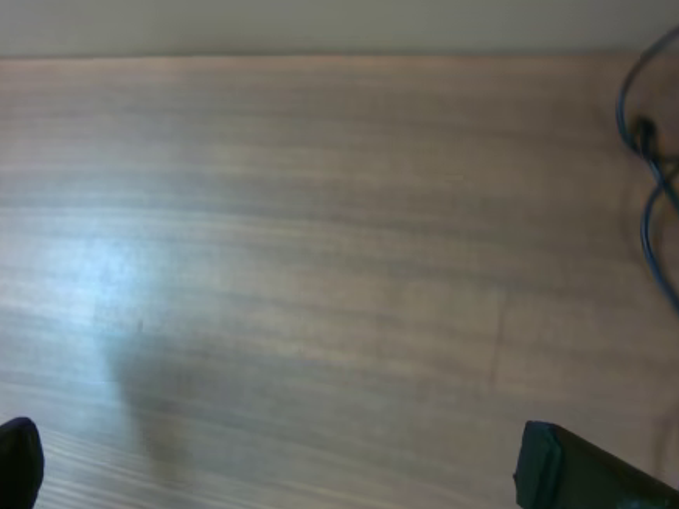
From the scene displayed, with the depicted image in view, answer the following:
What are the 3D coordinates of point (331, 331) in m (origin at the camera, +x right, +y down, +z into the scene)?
(-0.009, 0.079, 0.520)

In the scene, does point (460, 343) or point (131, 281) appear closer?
point (460, 343)

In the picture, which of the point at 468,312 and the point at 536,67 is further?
the point at 536,67

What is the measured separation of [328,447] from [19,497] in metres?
0.426

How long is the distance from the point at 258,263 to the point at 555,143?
34.3 centimetres

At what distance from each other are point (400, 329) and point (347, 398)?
8.6cm

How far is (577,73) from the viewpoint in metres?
0.588

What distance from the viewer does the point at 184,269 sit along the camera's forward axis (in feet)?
1.857

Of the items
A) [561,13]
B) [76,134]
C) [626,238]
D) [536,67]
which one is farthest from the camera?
[76,134]

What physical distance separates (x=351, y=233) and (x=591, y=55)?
0.336m

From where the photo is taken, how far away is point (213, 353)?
1.726 feet

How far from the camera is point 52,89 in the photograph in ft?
2.275

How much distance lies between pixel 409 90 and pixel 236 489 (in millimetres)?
478

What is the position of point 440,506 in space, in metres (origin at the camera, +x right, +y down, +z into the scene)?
(0.088, 0.224, 0.453)

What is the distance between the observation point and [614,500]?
75mm

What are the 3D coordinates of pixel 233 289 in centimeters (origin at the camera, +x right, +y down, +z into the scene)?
(-11.8, 3.9, 54.9)

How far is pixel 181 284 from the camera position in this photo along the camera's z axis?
1.833 feet

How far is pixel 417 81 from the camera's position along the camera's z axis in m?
0.612

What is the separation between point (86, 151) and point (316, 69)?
323 mm

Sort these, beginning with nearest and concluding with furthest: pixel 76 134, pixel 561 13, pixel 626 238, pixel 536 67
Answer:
pixel 626 238 → pixel 561 13 → pixel 536 67 → pixel 76 134

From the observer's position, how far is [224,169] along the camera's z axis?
1.986 feet

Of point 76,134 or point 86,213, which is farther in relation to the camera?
point 76,134

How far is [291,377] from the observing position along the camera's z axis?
1.665ft
